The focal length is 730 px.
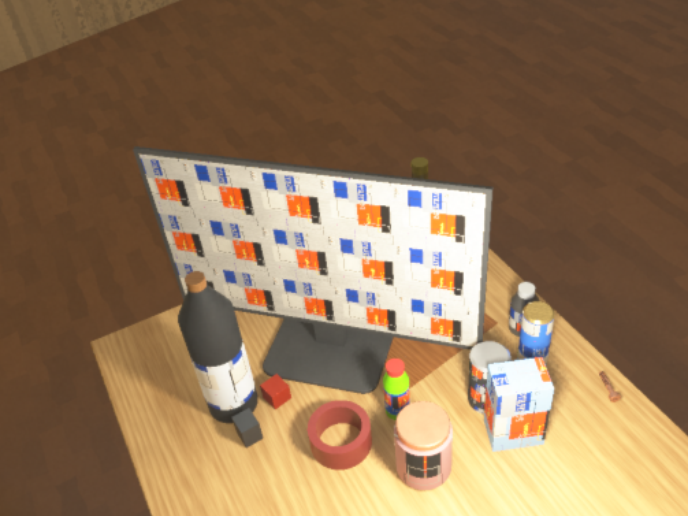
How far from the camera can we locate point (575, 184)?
9.124 ft

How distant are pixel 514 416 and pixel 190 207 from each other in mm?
621

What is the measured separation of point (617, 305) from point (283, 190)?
1.553 metres

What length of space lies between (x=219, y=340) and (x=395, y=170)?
75.47 inches

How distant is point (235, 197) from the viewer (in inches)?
45.80

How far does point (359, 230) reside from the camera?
3.717ft

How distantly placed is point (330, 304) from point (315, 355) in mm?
130

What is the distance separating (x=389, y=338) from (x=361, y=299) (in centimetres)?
16.0

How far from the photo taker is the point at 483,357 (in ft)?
3.848

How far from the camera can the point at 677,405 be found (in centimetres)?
201.6

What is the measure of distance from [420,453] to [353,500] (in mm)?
151

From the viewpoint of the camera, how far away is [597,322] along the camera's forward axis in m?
2.265

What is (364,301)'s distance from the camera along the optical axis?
1242 millimetres

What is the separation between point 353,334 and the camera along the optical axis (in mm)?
1381

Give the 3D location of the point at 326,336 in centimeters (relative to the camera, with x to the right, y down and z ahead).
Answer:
(-3.3, 14.5, 135.4)

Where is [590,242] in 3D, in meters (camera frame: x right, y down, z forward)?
(0.867, -0.053, 2.532)

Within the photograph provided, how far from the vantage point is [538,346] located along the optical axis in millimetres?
1242

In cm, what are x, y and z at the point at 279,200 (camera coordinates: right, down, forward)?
(-10.1, -9.0, 113.9)
